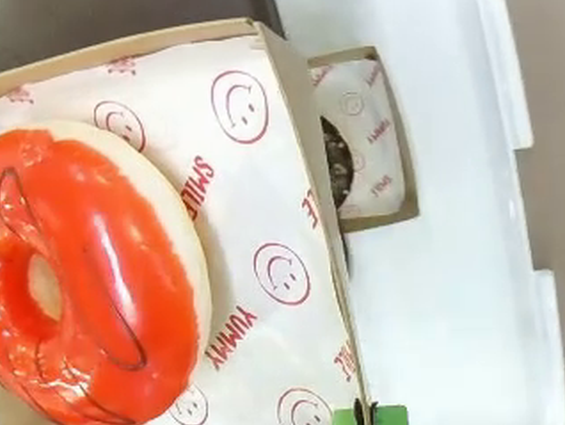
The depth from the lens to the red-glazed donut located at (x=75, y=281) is 14.7 centimetres.
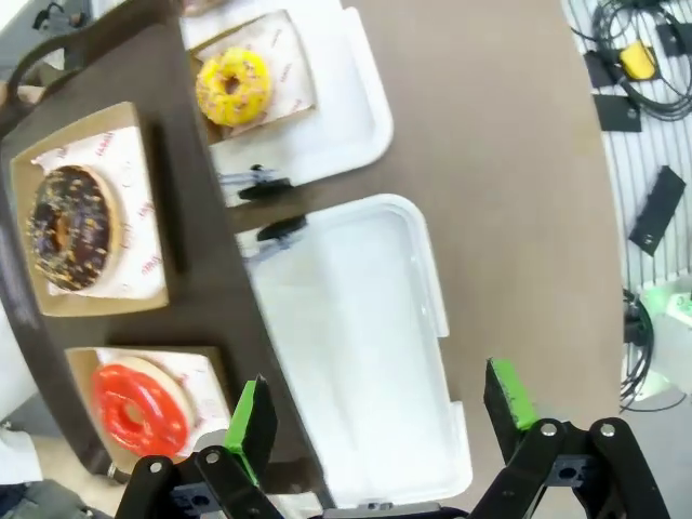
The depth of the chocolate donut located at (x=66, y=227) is 22.1 centimetres.
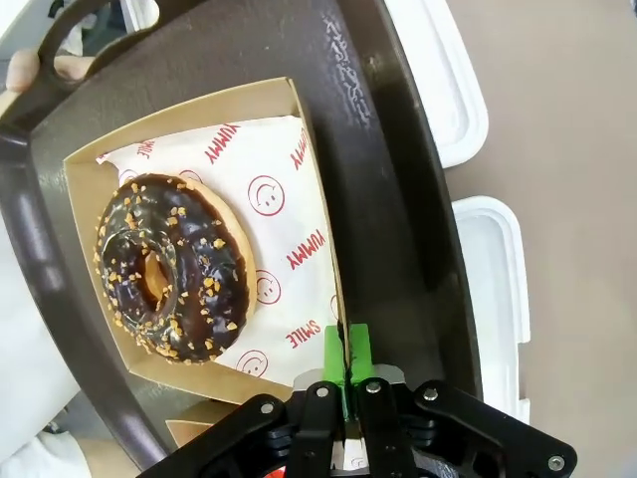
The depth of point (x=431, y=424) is 9.0 centimetres.
